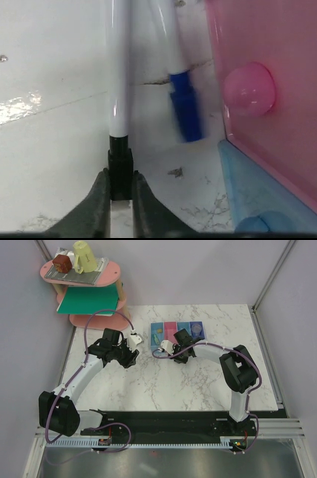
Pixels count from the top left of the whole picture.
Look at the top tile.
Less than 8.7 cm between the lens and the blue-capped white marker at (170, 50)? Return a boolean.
False

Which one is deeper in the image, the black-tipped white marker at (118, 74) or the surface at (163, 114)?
Farther: the surface at (163, 114)

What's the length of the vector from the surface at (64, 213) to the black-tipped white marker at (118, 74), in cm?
About 8.1 cm, straight-line.

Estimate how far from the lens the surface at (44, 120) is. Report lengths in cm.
Somewhere near 13.2 cm.

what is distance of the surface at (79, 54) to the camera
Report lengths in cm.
12.7 cm or so.

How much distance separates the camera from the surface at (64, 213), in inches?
I'd estimate 5.9 in.

